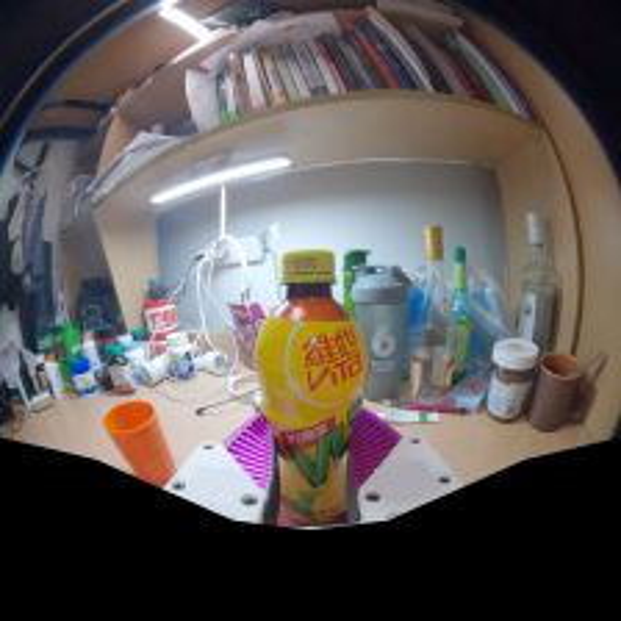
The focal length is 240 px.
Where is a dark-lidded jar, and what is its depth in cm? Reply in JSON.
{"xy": [511, 378], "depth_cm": 23.7}
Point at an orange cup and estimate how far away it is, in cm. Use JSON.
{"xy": [140, 439], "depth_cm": 16.9}
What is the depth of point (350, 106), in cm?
23.9
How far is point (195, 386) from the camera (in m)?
0.471
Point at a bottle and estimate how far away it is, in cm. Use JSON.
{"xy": [311, 381], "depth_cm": 9.0}
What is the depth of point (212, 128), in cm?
26.6
